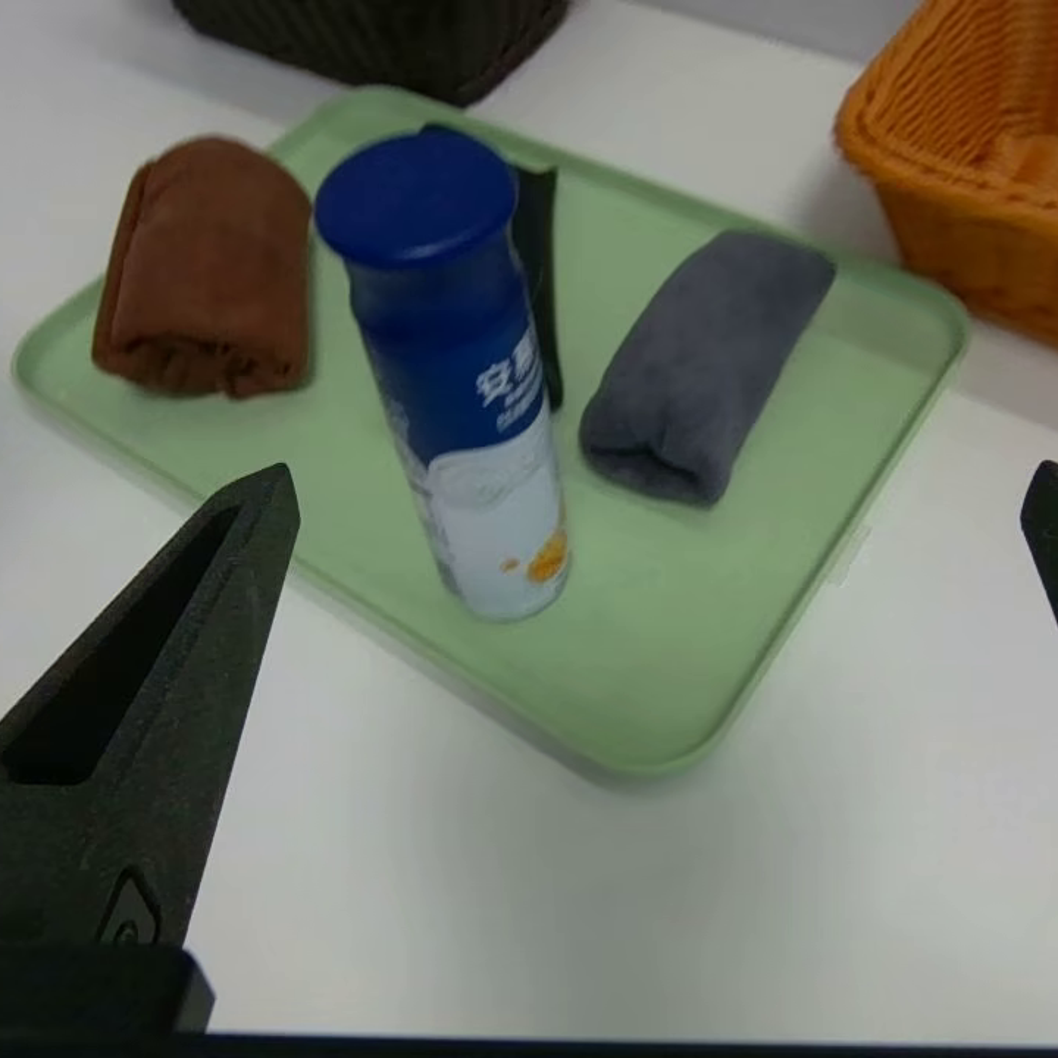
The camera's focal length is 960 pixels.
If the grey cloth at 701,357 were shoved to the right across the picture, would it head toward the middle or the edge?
The edge
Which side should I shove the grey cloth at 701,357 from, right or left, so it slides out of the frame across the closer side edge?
Left
